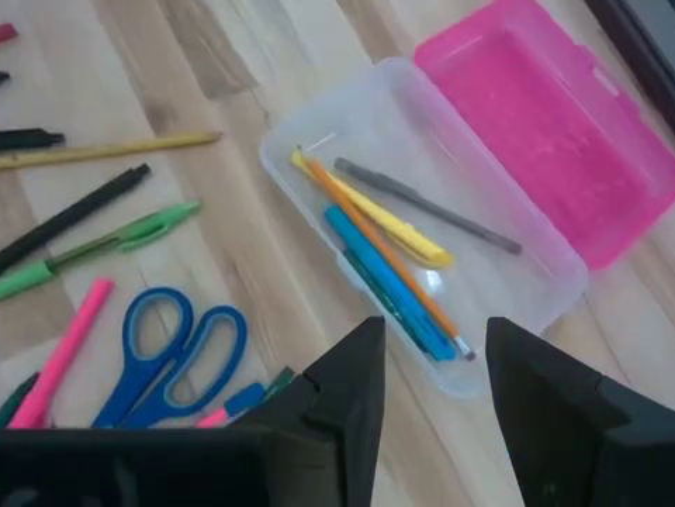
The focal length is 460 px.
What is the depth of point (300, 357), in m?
0.302
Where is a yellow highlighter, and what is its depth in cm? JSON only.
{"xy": [418, 247], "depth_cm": 32.1}
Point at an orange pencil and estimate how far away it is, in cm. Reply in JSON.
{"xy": [315, 168], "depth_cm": 32.3}
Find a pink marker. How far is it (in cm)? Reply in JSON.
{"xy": [47, 389], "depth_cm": 26.4}
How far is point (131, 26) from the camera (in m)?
0.340
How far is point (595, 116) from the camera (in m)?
0.385
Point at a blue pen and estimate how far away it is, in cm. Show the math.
Location: (428, 333)
Endpoints: (328, 207), (448, 359)
Span in pixels = √((448 - 328)² + (359 - 207)²) = 194 px
Actual span ≈ 13.3 cm
Depth = focal length · actual span / span in pixels = 460 · 13.3 / 194 = 31.5 cm
